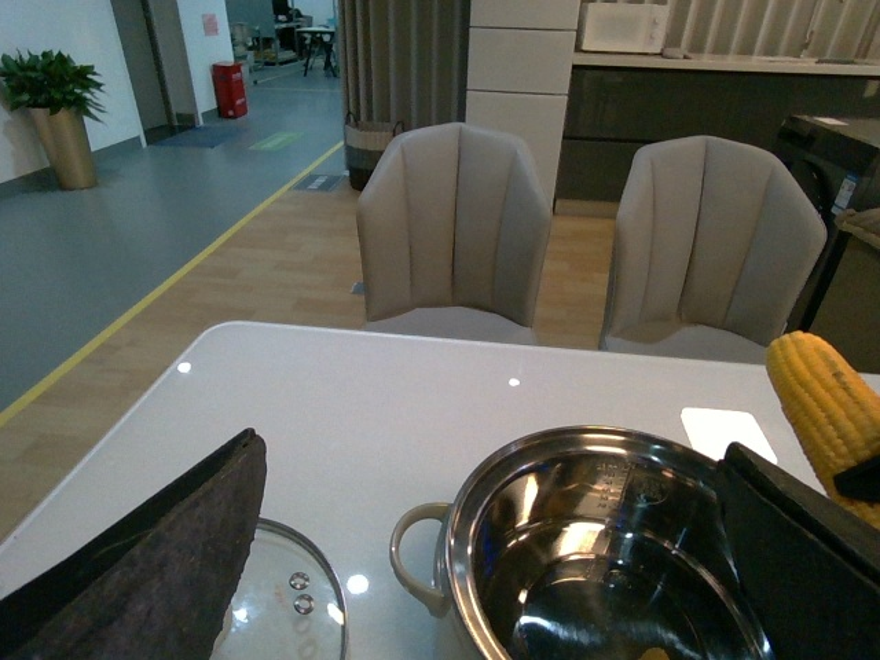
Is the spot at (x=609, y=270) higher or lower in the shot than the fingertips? higher
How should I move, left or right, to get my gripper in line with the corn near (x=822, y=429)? right
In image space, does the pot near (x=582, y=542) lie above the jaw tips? no
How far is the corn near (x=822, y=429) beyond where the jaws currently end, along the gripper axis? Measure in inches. 4.9 inches
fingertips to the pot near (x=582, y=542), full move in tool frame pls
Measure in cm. right: 10.3 centimeters / down: 28.1 centimeters / forward: 21.1 centimeters
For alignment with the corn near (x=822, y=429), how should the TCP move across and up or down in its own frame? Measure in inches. right: 6.9 inches / down: 3.9 inches
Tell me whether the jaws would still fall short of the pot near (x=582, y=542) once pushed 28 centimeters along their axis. no
